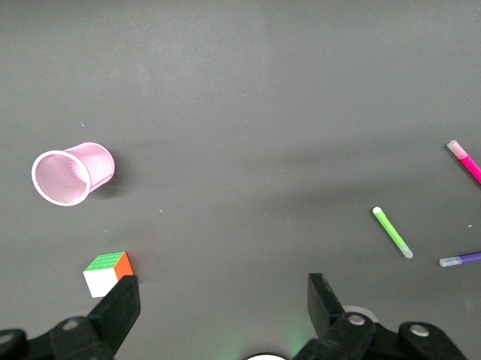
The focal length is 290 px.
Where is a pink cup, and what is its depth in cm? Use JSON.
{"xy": [65, 175], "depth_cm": 50.6}
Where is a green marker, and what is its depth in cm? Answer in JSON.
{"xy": [378, 211], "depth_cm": 54.5}
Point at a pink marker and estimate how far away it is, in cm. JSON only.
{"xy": [467, 160], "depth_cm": 51.7}
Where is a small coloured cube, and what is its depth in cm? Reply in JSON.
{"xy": [107, 269], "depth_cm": 54.0}
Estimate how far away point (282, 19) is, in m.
0.460
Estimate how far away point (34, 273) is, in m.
0.617
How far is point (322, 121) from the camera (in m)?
0.508
